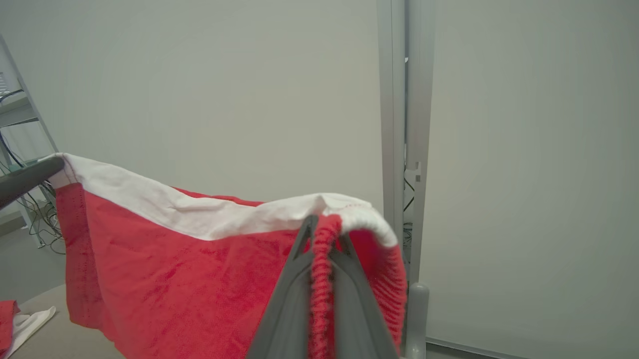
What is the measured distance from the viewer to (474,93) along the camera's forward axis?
1.104ft

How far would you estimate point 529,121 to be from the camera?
32.0cm

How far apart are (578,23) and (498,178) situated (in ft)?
0.66

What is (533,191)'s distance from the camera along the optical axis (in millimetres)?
345

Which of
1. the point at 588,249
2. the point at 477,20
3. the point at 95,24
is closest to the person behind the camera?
the point at 477,20

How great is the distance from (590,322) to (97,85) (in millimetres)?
1155

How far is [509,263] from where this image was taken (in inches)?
15.54

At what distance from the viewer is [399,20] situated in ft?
1.08

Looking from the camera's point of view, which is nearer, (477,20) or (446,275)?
(477,20)

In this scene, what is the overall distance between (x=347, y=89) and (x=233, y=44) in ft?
0.75

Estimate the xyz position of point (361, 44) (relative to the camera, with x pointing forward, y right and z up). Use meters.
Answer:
(0.364, 0.063, 0.230)

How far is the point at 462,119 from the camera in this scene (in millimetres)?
355

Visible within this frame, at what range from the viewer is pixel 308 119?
444 mm

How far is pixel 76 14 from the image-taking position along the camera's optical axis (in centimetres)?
53.6

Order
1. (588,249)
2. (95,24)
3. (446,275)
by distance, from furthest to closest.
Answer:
(95,24), (446,275), (588,249)

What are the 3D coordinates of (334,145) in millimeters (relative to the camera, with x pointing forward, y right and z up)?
(441, 27, 96)

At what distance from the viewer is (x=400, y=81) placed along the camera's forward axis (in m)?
0.37

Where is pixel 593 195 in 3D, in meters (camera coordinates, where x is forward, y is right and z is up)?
(0.314, 0.370, 0.004)

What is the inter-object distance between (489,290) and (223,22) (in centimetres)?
67.0

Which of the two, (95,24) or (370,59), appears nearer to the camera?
(370,59)

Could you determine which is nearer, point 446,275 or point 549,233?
point 549,233

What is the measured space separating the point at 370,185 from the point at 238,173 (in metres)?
0.30

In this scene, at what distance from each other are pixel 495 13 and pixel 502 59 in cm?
5.6
